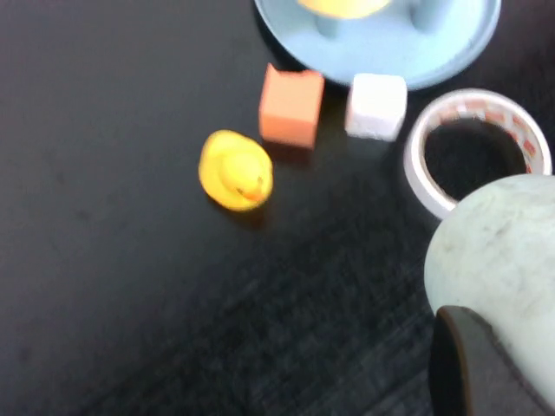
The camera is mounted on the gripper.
Query: Would you say the whole yellow duck is wider than 0.09 m?
Result: No.
Query: How far does the whole yellow duck at column 235, row 170 sit from the black table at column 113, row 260?
Result: The distance is about 0.096 m.
Query: Please report the distance between the lens and the black table.
Result: That's 0.332 m.
